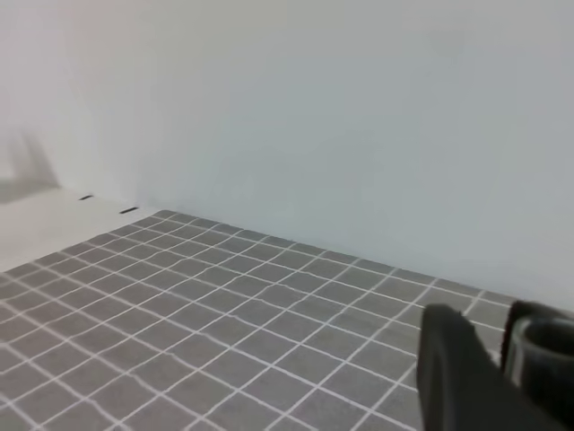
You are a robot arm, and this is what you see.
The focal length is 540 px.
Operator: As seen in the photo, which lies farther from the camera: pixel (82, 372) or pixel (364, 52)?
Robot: pixel (364, 52)
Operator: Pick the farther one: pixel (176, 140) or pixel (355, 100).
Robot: pixel (176, 140)
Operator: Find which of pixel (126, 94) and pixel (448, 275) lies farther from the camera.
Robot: pixel (126, 94)
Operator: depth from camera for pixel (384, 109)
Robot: 0.554 meters
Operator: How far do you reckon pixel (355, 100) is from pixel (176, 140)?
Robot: 0.321 meters
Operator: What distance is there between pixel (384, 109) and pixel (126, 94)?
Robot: 0.451 meters
